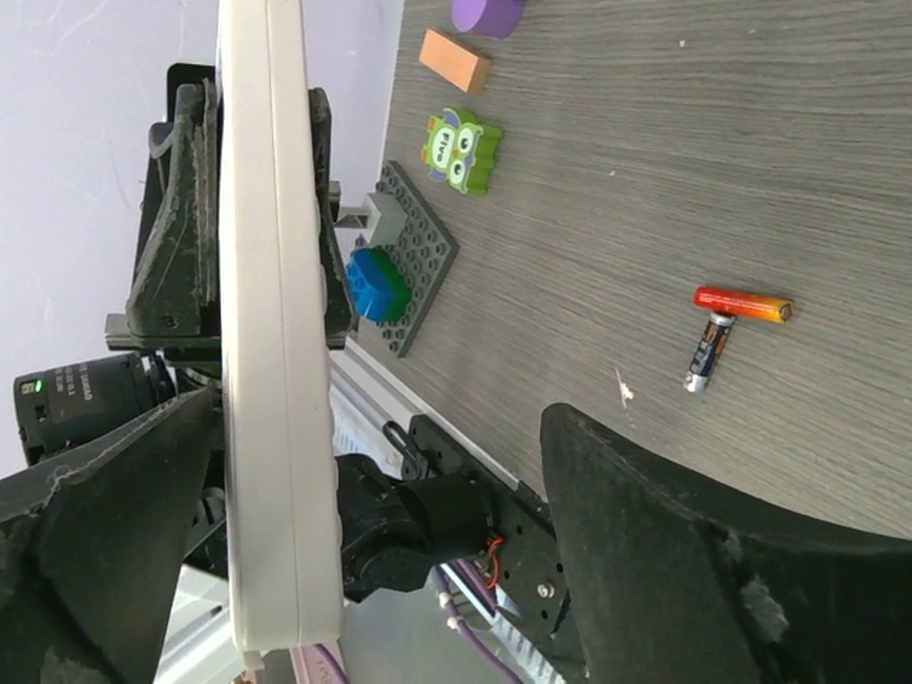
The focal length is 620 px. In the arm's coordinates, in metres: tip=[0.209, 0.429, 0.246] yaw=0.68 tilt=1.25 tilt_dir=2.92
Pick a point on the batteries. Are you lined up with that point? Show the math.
Batteries: pixel (743, 305)
Going straight down, the gripper lands at: (851, 375)
Error right in the picture ≈ -0.041 m
Error up in the picture ≈ 0.031 m
Picture right, in the arm's axes = (cos(yaw), sin(yaw)) = (cos(0.68), sin(0.68)) = (0.778, 0.629)
Picture up, in the arm's axes = (-sin(yaw), cos(yaw)) = (-0.629, 0.778)
Move = error right * picture right + error up * picture up = -0.041 * (0.778, 0.629) + 0.031 * (-0.629, 0.778) = (-0.051, -0.002) m
Target = tip + move = (0.209, 0.429) + (-0.051, -0.002) = (0.158, 0.427) m
Distance to move = sqrt((-0.051)^2 + (-0.002)^2) = 0.051 m
Lined up (within 0.02 m)? 0.051 >= 0.02, so no
